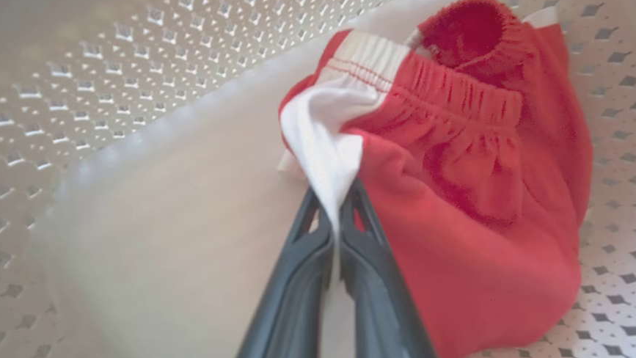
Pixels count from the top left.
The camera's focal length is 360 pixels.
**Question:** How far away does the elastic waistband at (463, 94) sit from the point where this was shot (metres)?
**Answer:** 0.120 metres

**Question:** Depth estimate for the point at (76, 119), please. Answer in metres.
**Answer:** 0.148 metres

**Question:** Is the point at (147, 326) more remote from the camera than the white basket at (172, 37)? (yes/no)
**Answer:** yes

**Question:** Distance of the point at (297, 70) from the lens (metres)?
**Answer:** 0.190 metres

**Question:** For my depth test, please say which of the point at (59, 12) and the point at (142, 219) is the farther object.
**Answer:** the point at (142, 219)

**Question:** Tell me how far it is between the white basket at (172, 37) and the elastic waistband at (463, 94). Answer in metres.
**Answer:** 0.115 metres

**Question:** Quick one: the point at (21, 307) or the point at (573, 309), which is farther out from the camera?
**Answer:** the point at (573, 309)

